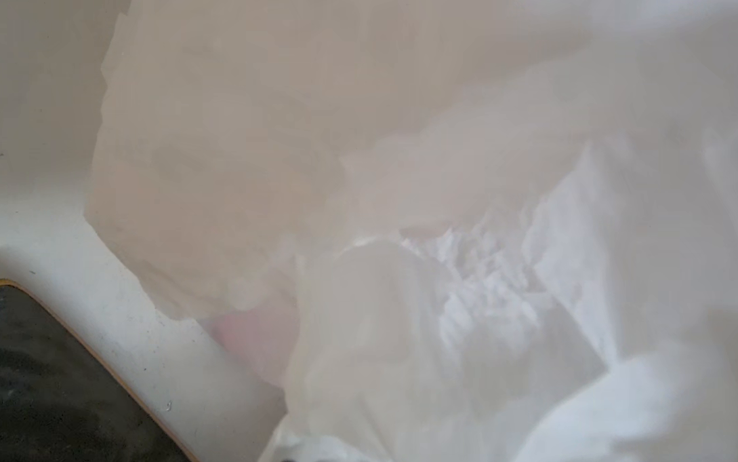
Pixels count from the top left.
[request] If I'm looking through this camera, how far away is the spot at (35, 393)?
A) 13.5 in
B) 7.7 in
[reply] B
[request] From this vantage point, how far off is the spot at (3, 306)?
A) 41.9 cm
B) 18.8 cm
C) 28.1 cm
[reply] B
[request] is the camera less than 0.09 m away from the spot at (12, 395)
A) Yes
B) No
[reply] B
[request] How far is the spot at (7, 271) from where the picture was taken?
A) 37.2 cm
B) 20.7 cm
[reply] B
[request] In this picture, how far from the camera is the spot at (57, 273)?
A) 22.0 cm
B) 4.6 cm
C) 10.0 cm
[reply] A
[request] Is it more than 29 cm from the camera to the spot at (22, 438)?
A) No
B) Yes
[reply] A
